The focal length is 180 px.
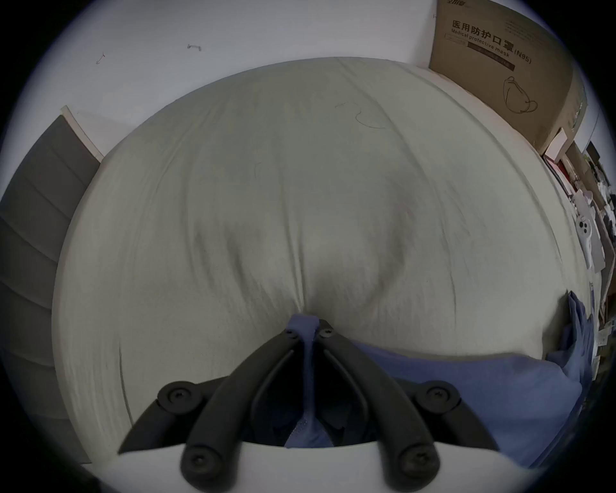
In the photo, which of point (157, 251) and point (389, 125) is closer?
point (157, 251)

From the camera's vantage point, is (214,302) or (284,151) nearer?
(214,302)

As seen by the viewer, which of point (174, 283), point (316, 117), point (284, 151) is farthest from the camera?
point (316, 117)

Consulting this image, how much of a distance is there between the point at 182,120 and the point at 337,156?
1.091ft

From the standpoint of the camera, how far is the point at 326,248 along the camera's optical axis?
107 mm

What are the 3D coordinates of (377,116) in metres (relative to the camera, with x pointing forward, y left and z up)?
(0.169, -0.081, 0.152)

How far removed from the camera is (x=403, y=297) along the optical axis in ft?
0.30

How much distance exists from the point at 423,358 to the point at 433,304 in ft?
0.10

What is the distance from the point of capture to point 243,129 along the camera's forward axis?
177 mm

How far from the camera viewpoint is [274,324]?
3.62 inches

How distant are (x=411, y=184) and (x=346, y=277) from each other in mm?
92

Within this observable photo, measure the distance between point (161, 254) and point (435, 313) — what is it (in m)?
0.20

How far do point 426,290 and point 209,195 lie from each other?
0.17 m

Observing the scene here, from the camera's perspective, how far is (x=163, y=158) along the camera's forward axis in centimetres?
18.3

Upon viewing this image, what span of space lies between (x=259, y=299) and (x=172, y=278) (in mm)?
72

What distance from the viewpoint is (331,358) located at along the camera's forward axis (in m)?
0.07

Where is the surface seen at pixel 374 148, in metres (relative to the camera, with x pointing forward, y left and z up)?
(0.143, -0.060, 0.090)

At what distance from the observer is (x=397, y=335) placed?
0.274 ft

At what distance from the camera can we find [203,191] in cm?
13.9

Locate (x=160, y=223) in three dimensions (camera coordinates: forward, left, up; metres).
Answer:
(0.131, 0.134, 0.021)

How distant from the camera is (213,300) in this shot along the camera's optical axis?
10.0 cm

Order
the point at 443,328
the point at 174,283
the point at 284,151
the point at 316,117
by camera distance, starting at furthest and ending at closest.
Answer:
the point at 316,117 > the point at 284,151 > the point at 174,283 > the point at 443,328

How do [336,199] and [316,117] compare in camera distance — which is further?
[316,117]
